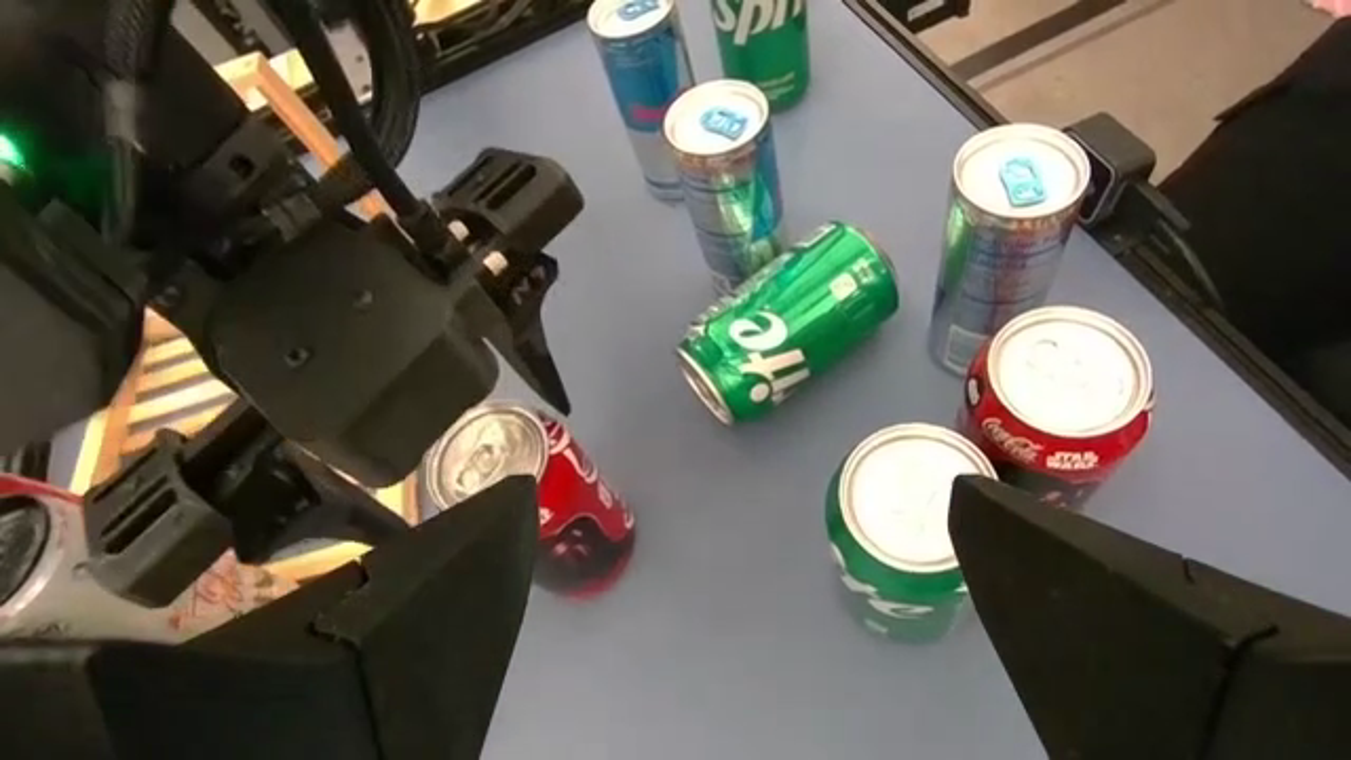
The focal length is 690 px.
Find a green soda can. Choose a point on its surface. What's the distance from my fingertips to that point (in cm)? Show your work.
Where the fingertips would meet: at (745, 504), depth ~ 11.0 cm
Green soda can: at (775, 334), depth ~ 35.8 cm
Forward = object depth - fingertip depth = 35.8 - 11.0 = 24.8 cm
Right of the fingertips ~ 3.9 cm
Down from the fingertips ~ -4.5 cm
Total distance = sqrt(forward**2 + right**2 + down**2) = sqrt(24.8**2 + 3.9**2 + (-4.5)**2) = 25.5 cm
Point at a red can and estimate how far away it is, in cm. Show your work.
Position in the image: (1058, 404)
Opposite edges: (993, 338), (1123, 459)
Apparent size = sqrt((1123 - 993)**2 + (459 - 338)**2) = 178 px
Physical size ~ 6.3 cm
Depth = focal length * physical size / apparent size = 690 * 6.3 / 178 = 24.4 cm
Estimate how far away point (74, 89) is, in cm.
12.7
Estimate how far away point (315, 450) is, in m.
0.158
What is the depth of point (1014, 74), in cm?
146.8
